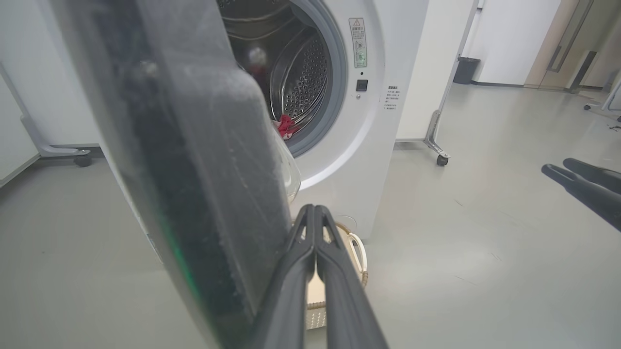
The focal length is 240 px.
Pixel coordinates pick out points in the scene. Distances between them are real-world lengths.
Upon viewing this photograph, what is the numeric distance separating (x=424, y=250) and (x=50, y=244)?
3.522 feet

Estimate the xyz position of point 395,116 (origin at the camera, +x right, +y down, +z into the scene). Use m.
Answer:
(0.179, -0.150, 0.505)

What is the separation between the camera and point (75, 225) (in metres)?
0.579

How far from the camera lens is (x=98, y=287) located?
487 millimetres

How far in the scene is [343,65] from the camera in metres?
0.443

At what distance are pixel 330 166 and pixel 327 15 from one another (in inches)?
11.46

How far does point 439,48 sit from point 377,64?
843mm

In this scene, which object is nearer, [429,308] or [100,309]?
[100,309]

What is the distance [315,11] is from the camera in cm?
39.0

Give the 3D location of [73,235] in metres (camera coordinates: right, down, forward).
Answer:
(-0.589, 0.123, 0.557)

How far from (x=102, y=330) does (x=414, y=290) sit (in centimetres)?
76.1

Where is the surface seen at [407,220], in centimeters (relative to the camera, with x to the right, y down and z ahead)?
(38.8, 13.9, 95.6)

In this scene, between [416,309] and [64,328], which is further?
[416,309]

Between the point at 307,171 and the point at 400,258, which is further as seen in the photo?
the point at 400,258

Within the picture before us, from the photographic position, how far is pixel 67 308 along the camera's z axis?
17.34 inches

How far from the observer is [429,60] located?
3.512 feet

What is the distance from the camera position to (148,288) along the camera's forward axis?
20.37 inches

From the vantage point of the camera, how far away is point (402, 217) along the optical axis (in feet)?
3.161

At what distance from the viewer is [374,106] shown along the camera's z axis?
488 millimetres

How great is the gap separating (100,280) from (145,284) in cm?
9.2

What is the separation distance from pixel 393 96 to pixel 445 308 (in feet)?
2.014
